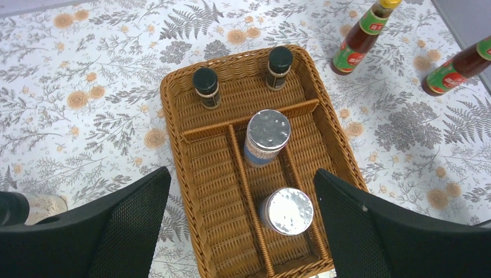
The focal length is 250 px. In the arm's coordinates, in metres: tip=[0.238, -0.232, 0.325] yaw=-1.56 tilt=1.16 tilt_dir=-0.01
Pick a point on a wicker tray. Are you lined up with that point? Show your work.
Wicker tray: at (241, 250)
Where the gripper would land if lowered straight down: (234, 201)
Gap right in the picture ≈ 0.013 m
Gap up in the picture ≈ -0.083 m
Picture right, in the arm's axes = (cos(yaw), sin(yaw)) = (cos(-1.56), sin(-1.56)) = (0.011, -1.000)
Picture up, in the arm's axes = (-sin(yaw), cos(yaw)) = (1.000, 0.011)
Move = gap right × picture right + gap up × picture up = 0.013 × (0.011, -1.000) + (-0.083) × (1.000, 0.011) = (-0.083, -0.014) m
Goal = tip + move = (0.238, -0.232) + (-0.083, -0.014) = (0.155, -0.246) m
Distance to move = √((-0.083)² + (-0.014)²) = 0.084 m
Lined up (within 0.02 m)? 0.084 ≥ 0.02, so no
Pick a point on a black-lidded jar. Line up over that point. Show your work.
Black-lidded jar: at (280, 62)
Where the gripper would land if lowered straight down: (234, 201)
Gap right in the picture ≈ 0.070 m
Gap up in the picture ≈ 0.219 m
Picture right, in the arm's axes = (cos(yaw), sin(yaw)) = (cos(-1.56), sin(-1.56)) = (0.011, -1.000)
Picture up, in the arm's axes = (-sin(yaw), cos(yaw)) = (1.000, 0.011)
Move = gap right × picture right + gap up × picture up = 0.070 × (0.011, -1.000) + 0.219 × (1.000, 0.011) = (0.220, -0.068) m
Goal = tip + move = (0.238, -0.232) + (0.220, -0.068) = (0.458, -0.300) m
Distance to move = √(0.220² + (-0.068)²) = 0.230 m
Lined up before moving (within 0.02 m)? 0.230 ≥ 0.02, so no
